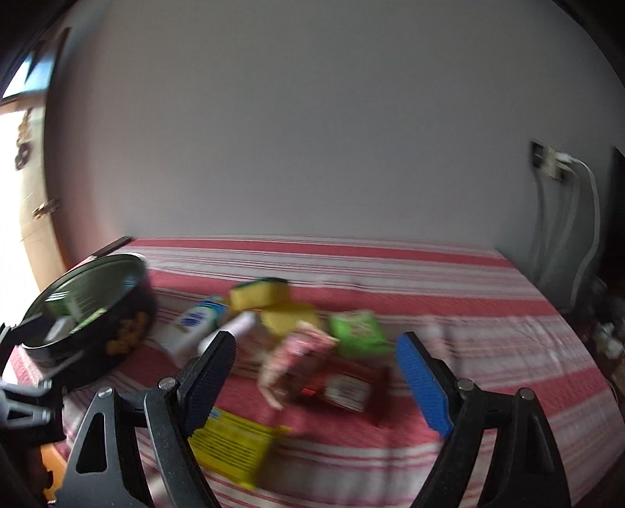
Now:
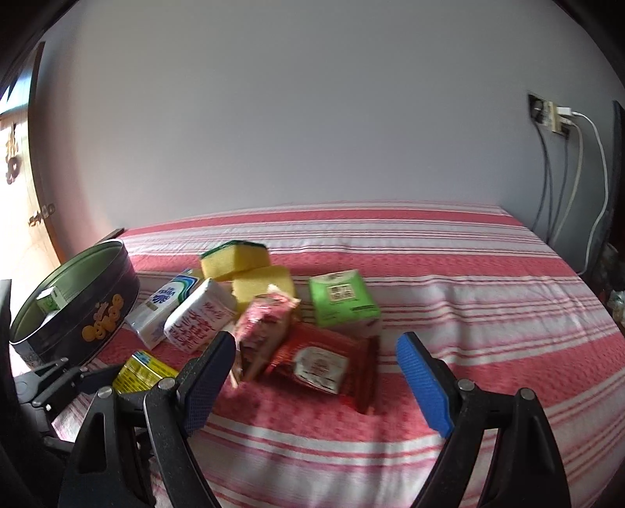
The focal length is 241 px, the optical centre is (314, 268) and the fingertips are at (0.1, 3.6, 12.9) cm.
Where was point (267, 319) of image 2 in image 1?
[310, 354]
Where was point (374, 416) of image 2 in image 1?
[386, 429]
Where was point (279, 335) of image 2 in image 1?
[315, 365]
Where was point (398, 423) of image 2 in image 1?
[405, 434]
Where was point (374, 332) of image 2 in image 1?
[385, 363]
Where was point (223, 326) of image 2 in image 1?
[258, 354]
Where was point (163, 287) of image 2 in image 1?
[190, 310]
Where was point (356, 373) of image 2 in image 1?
[374, 396]
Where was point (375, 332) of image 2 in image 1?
[386, 363]
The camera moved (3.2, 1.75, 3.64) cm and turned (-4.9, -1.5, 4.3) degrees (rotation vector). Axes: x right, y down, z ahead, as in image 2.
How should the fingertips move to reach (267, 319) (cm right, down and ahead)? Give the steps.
Same point in image 1: (310, 354)
Lens distortion: small
Corrected for the turn = (310, 354) rotated by (4.9, 1.5, -4.3) degrees = (322, 331)
Shift in x = 322 - 267 = 55 px
Pixels from centre = 322 - 314 = 8 px
Depth = (focal length * move right - pixels from centre * move ahead) / shift = (241 * 3.2 - 8 * 3.64) / 55 = (771.2 - 29.12) / 55 = 742.08 / 55 = 13.5 cm
Right of the camera: about -2.7 cm
Down from the camera: about 3.0 cm
From the fingertips = (right, down, depth) - fingertips = (-2.7, 3.0, 13.5) - (0.1, 3.6, 12.9) = (-2.8, -0.6, 0.6) cm
Between the fingers? maybe
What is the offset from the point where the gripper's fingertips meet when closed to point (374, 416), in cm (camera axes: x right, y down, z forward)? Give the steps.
Same point in image 1: (386, 429)
Lens distortion: too large to triangulate
Depth: about 12.4 cm
Right of the camera: about 3.6 cm
Down from the camera: about 9.0 cm
From the fingertips = (right, down, depth) - fingertips = (3.6, 9.0, 12.4) - (0.1, 3.6, 12.9) = (3.5, 5.4, -0.5) cm
Between the fingers? no
